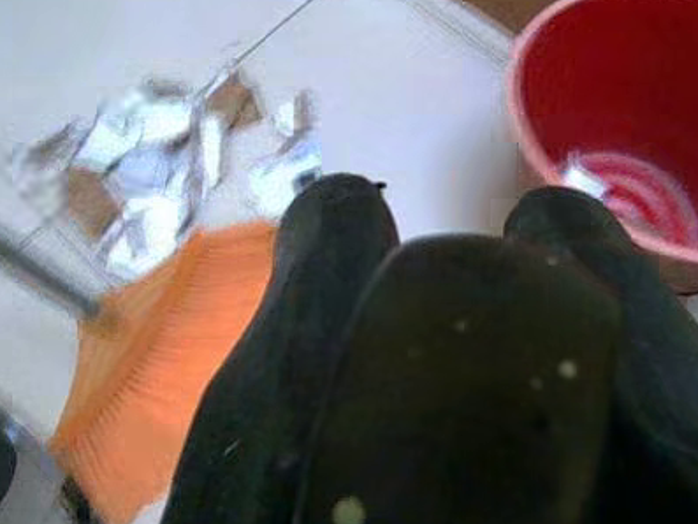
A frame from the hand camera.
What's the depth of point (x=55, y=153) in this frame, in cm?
100
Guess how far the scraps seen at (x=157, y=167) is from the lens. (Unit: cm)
97
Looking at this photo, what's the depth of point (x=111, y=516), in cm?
77
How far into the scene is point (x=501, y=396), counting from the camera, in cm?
7
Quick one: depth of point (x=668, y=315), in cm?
7
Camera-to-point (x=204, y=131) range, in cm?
98
